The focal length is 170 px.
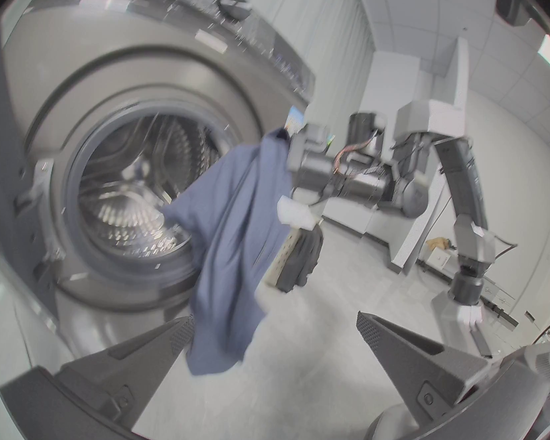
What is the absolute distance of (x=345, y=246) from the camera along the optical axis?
6.067 ft

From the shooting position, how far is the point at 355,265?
1.412 meters

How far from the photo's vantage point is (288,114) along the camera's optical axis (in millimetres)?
367

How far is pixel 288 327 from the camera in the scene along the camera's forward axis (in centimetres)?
63.0

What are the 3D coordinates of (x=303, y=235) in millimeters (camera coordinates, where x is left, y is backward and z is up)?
(-119, -708, -63)

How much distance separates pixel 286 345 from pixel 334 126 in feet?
6.518

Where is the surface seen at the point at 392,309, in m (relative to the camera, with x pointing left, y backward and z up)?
(-0.785, -0.925, -0.583)

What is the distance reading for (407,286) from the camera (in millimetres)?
1337

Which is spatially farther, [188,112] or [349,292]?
[349,292]

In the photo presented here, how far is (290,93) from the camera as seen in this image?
338mm

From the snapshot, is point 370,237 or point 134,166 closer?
point 134,166

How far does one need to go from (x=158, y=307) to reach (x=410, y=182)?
1.668 ft

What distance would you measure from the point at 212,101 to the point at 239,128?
7.4cm

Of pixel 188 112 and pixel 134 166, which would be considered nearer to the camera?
pixel 188 112

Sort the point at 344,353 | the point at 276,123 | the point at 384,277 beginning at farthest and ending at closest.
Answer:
1. the point at 384,277
2. the point at 344,353
3. the point at 276,123

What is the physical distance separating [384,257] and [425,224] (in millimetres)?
685

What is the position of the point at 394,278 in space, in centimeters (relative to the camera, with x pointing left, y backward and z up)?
(-116.8, -142.1, -55.8)

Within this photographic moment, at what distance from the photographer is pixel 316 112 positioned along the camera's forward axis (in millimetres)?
1372

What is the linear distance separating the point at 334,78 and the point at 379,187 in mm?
1801

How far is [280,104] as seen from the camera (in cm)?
33.4

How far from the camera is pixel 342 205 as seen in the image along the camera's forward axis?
2.459 metres

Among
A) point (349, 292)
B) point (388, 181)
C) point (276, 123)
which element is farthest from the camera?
point (349, 292)

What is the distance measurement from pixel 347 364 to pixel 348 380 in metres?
0.072
